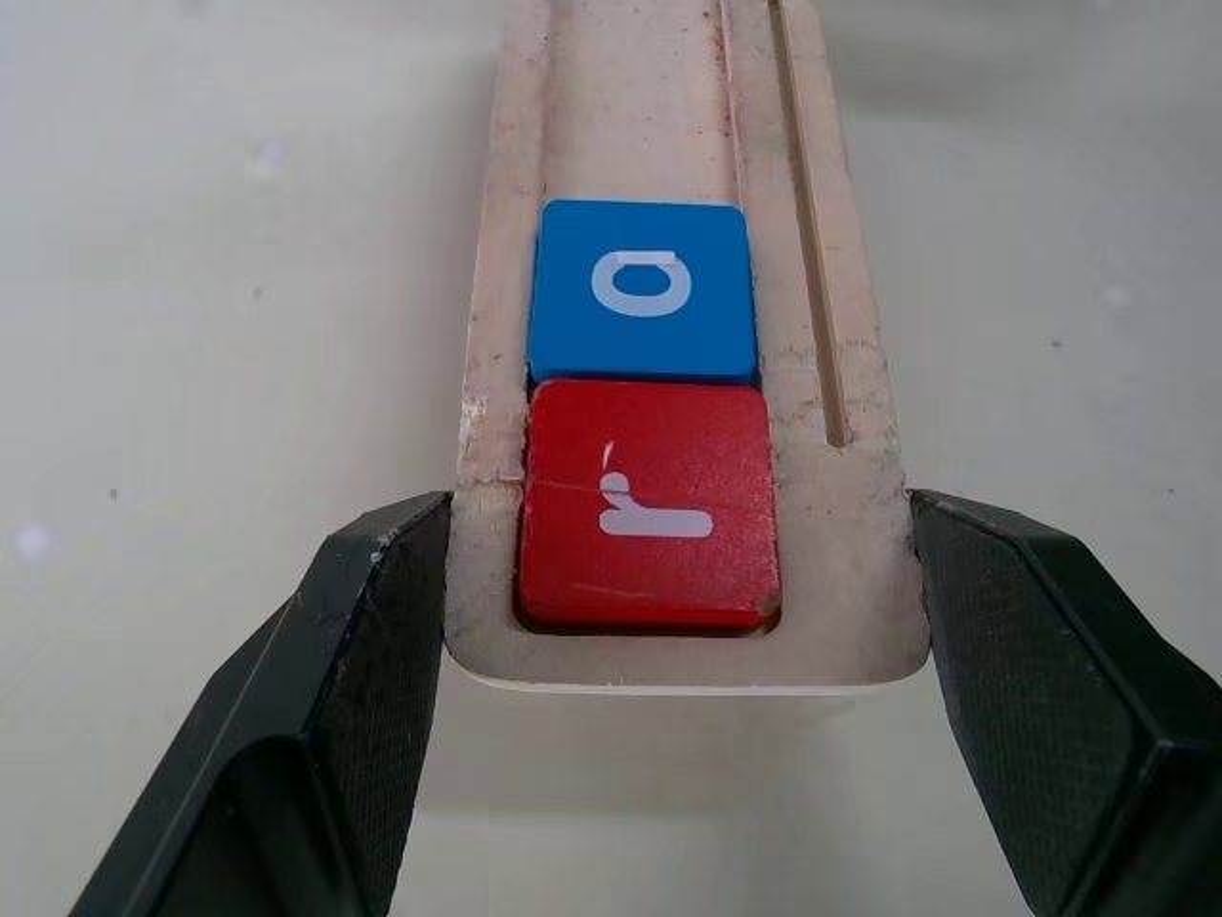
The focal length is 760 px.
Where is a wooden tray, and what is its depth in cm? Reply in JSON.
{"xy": [631, 100], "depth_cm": 13.4}
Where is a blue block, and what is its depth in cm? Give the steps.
Location: (642, 285)
Endpoints: (536, 290), (751, 293)
Apparent span = sqrt((751 - 536)^2 + (293 - 290)^2) = 215 px
Real span ≈ 3.1 cm
Distance from the camera = focal length * real span / apparent span = 760 * 3.1 / 215 = 11.0 cm
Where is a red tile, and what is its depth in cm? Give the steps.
Location: (646, 520)
Endpoints: (525, 502), (772, 509)
Apparent span = sqrt((772 - 525)^2 + (509 - 502)^2) = 247 px
Real span ≈ 3.1 cm
Distance from the camera = focal length * real span / apparent span = 760 * 3.1 / 247 = 9.5 cm
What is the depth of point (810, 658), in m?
0.093
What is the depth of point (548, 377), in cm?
10.5
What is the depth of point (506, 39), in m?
0.141
